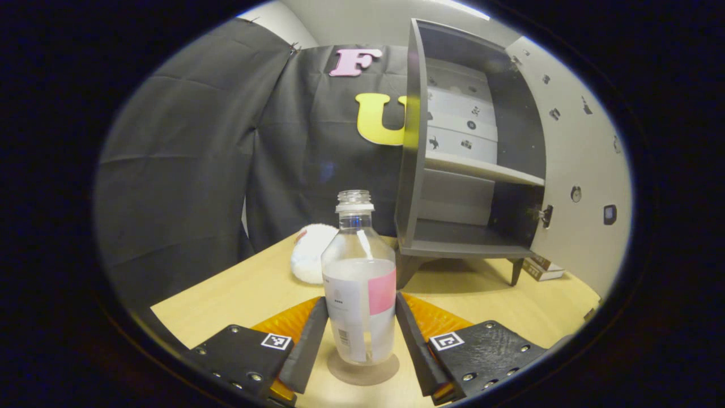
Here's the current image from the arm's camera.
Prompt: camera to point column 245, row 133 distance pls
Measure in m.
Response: 0.745 m.

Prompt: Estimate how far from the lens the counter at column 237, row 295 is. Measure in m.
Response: 0.288 m.

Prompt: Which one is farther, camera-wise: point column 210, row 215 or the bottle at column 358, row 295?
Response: Point column 210, row 215.

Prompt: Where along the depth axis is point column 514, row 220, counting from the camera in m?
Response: 0.406 m.

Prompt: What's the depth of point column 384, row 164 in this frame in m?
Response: 0.783 m.

